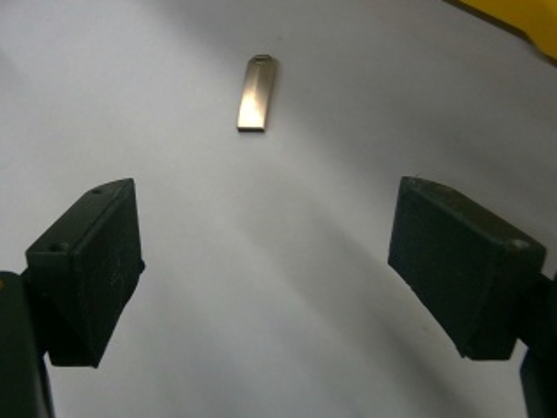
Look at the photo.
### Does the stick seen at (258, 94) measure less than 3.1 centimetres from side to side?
Yes

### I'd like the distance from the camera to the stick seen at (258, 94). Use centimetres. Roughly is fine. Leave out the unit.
17

